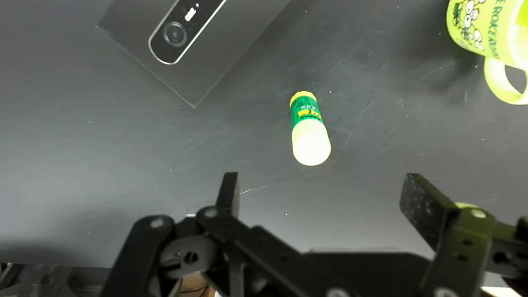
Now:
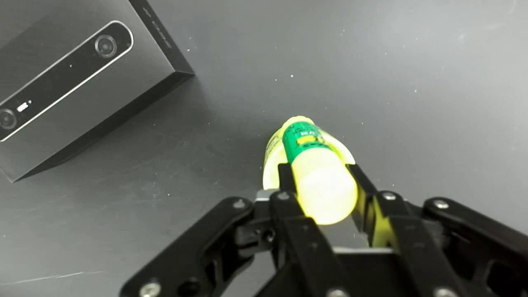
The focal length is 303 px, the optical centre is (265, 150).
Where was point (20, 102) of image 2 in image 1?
[186, 9]
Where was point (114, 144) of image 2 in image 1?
[262, 49]
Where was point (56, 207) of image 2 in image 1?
[214, 133]
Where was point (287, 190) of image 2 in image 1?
on the gripper
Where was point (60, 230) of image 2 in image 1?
[223, 155]
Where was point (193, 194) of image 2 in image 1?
[357, 86]
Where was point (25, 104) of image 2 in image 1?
[193, 9]
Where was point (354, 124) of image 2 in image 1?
out of view
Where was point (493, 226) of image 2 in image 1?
on the gripper
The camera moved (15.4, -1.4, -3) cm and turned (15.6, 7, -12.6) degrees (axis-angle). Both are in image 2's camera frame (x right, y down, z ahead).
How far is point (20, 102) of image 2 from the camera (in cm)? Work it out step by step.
Same point in image 1: (186, 9)
Lens distortion: small
With the camera's turn undone = (186, 9) rotated by (-15.6, -7, 12.6) degrees = (177, 80)
Shift in x = 177 - 20 = 157 px
Pixels from centre = 177 - 265 = -88 px
Depth = (focal length * move right - pixels from centre * move ahead) / shift = (303 * 15.4 - (-88) * (-3)) / 157 = (4666.2 - 264) / 157 = 4402.2 / 157 = 28.0 cm
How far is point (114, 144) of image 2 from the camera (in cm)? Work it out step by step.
Same point in image 1: (262, 49)
Lens distortion: small
With the camera's turn undone = (262, 49) rotated by (-15.6, -7, 12.6) degrees = (238, 132)
Shift in x = 238 - 114 = 124 px
Pixels from centre = 238 - 265 = -27 px
Depth = (focal length * move right - pixels from centre * move ahead) / shift = (303 * 15.4 - (-27) * (-3)) / 124 = (4666.2 - 81) / 124 = 4585.2 / 124 = 37.0 cm
